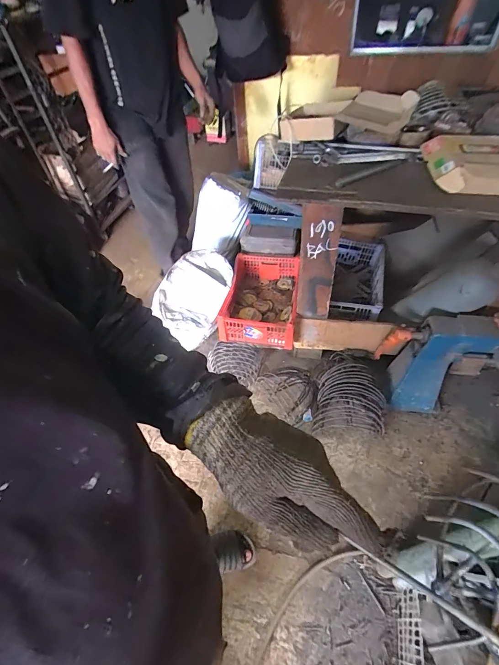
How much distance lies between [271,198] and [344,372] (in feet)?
2.77

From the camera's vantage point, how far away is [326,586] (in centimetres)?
100.3

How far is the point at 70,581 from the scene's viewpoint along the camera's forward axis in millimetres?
185

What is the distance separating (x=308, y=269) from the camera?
47.34 inches

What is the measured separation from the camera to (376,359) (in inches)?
54.35

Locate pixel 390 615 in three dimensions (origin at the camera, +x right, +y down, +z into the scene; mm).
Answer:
(396, 799, 938)

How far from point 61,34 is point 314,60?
1050mm

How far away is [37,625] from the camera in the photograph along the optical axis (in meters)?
0.17

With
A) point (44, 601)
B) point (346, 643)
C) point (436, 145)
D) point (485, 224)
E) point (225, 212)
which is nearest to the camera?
point (44, 601)

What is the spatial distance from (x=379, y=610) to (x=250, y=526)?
1.401ft

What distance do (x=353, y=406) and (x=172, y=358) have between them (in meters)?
1.05

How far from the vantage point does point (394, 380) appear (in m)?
1.31

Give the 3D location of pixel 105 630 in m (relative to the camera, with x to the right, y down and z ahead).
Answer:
(-0.081, 0.167, 0.186)

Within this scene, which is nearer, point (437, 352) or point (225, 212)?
point (437, 352)

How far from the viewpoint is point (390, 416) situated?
1346 millimetres

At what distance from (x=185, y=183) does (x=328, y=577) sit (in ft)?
5.73

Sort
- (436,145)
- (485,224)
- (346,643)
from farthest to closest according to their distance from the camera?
(485,224), (436,145), (346,643)

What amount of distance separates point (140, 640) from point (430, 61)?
6.195 feet

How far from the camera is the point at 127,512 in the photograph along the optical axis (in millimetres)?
224

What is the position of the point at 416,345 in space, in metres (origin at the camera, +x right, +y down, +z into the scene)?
(0.582, 0.047, 1.155)

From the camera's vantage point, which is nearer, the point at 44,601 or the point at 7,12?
the point at 44,601

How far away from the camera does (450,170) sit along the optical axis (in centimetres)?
92.9

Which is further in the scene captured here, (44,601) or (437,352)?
(437,352)
